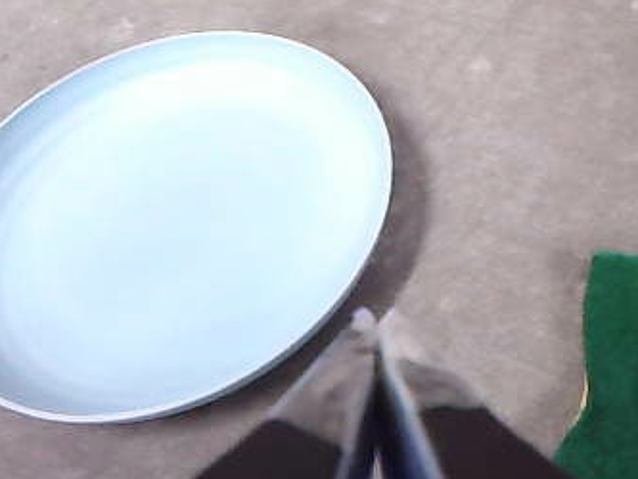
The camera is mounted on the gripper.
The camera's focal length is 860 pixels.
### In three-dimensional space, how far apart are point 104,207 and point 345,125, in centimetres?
11.5 centimetres

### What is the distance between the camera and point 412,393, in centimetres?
10.4 centimetres

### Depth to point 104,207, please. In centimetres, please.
39.7 centimetres

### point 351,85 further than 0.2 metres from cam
Yes

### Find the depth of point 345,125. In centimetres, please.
37.9 centimetres

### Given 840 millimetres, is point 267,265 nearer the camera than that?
Yes

